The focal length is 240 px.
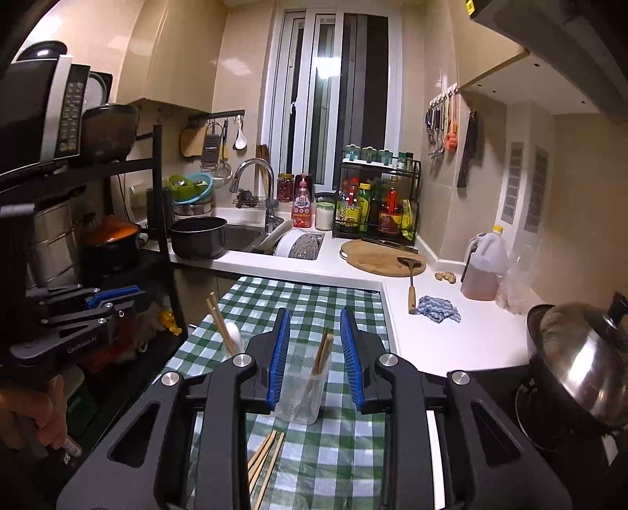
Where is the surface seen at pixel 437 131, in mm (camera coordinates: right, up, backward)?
(522, 533, -826)

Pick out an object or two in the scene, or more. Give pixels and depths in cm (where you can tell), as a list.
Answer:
- white L-shaped counter [451,334]: 50.9 cm
- white spoon [234,334]
- green checked cloth [298,302]: 71.5 cm

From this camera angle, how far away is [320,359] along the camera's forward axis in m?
0.275

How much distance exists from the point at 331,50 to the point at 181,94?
87.6 centimetres

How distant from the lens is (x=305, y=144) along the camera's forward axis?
1284mm

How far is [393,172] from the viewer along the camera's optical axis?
42.49 inches

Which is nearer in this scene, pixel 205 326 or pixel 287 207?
pixel 205 326

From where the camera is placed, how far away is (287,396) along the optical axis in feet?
1.059

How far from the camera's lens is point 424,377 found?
0.071 m

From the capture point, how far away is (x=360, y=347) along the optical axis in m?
0.089

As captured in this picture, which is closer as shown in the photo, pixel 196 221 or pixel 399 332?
pixel 399 332

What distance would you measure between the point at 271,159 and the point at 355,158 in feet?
1.857

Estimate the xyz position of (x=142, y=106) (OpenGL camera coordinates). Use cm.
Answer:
(-80.9, 71.1, -74.9)

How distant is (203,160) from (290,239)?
2.724ft

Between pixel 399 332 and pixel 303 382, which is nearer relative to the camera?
pixel 303 382

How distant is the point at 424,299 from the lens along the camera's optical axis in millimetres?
613

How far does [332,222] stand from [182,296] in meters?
0.809

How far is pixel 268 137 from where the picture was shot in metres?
1.288
